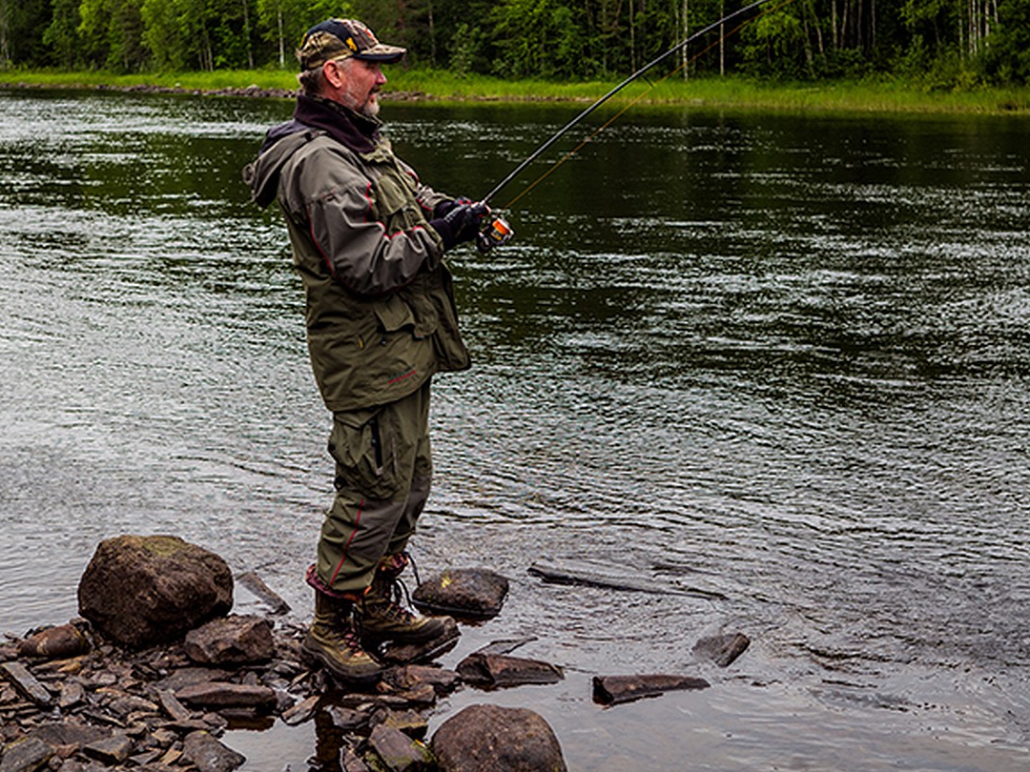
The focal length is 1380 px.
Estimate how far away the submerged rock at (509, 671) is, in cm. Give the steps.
Endpoints: (456, 667), (562, 679)
Actual span ≈ 35.8 cm
Span in pixels = √((562 − 456)² + (679 − 667)²) = 107 px
Distance = focal length × actual span / span in pixels = 1380 × 35.8 / 107 = 461.7 cm
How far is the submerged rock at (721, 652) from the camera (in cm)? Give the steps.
Endpoints: (693, 654), (750, 640)
Actual span ≈ 20.6 cm
Span in pixels = √((750 − 693)² + (654 − 640)²) = 59 px
Distance = focal length × actual span / span in pixels = 1380 × 20.6 / 59 = 481.8 cm
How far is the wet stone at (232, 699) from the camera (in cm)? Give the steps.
Endpoints: (175, 694), (276, 700)
Actual span ≈ 32.4 cm
Span in pixels = √((276 − 175)² + (700 − 694)²) = 101 px
Distance = focal length × actual span / span in pixels = 1380 × 32.4 / 101 = 442.7 cm
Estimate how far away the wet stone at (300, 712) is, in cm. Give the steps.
Endpoints: (285, 723), (320, 698)
Actual span ≈ 13.7 cm
Span in pixels = √((320 − 285)² + (723 − 698)²) = 43 px
Distance = focal length × actual span / span in pixels = 1380 × 13.7 / 43 = 439.7 cm
